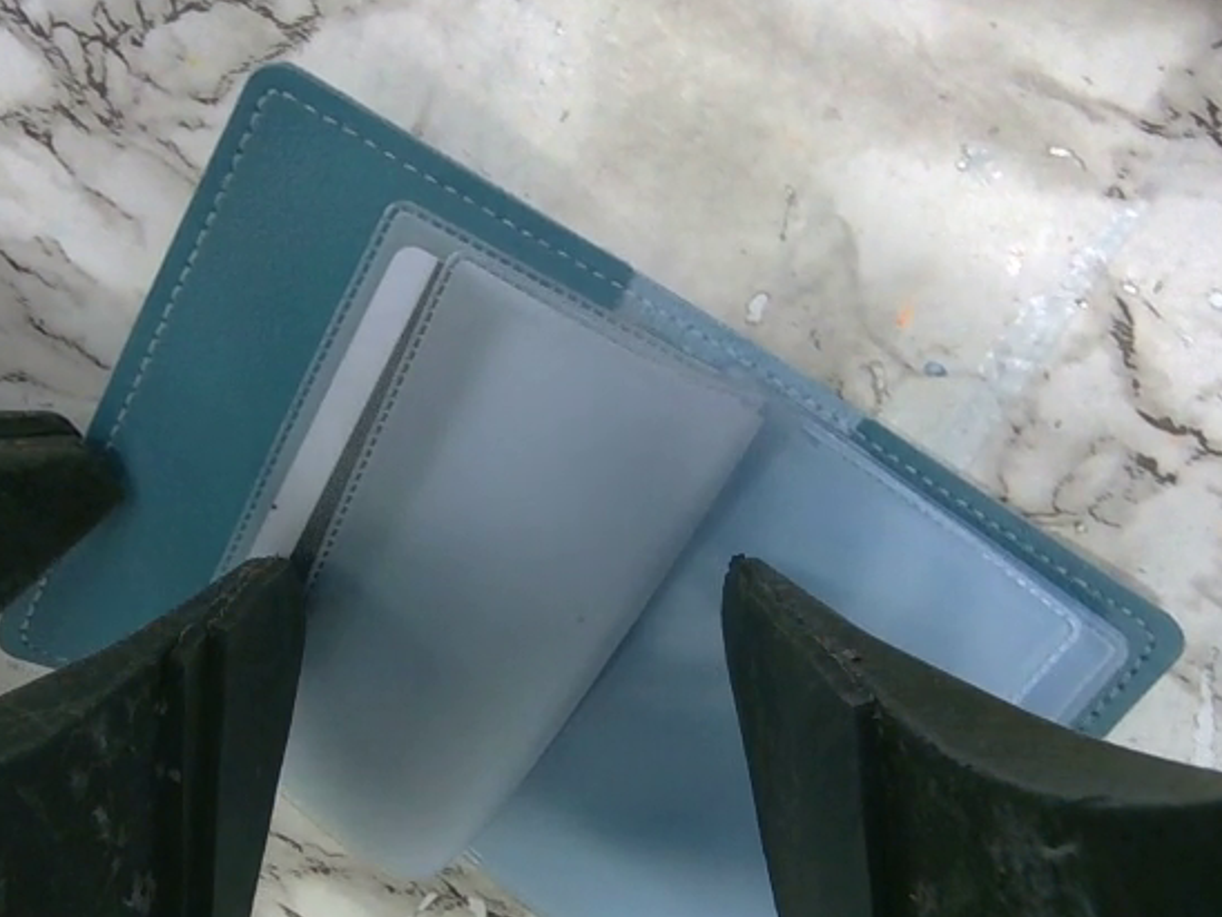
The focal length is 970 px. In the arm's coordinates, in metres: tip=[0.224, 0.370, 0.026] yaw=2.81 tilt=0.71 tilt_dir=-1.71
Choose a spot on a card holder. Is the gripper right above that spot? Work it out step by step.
Card holder: pixel (241, 344)
Spot straight below the gripper: (511, 581)
Error right in the picture ≈ -0.035 m
Error up in the picture ≈ 0.037 m
Picture right, in the arm's axes = (cos(yaw), sin(yaw)) = (cos(2.81), sin(2.81)) = (-0.946, 0.326)
Picture up, in the arm's axes = (-sin(yaw), cos(yaw)) = (-0.326, -0.946)
Move = error right × picture right + error up × picture up = -0.035 × (-0.946, 0.326) + 0.037 × (-0.326, -0.946) = (0.021, -0.046) m
Target = tip + move = (0.224, 0.370) + (0.021, -0.046) = (0.245, 0.324) m
Length of the move = √(0.021² + (-0.046)²) = 0.051 m
Lined up (within 0.02 m)? 0.051 ≥ 0.02, so no
